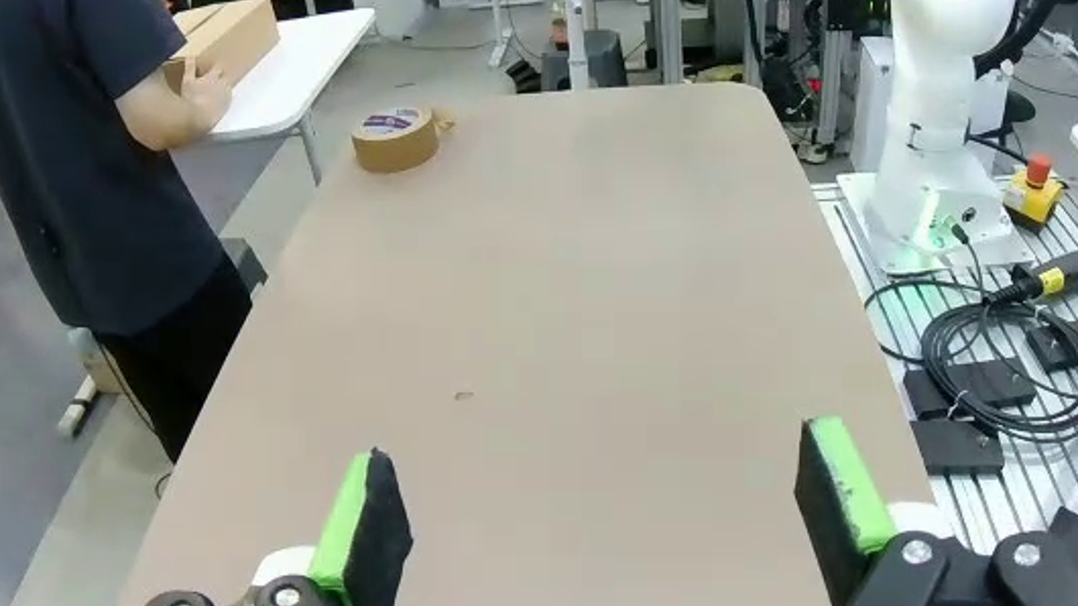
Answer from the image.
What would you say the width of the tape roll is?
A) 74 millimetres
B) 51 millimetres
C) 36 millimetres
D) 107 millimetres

D

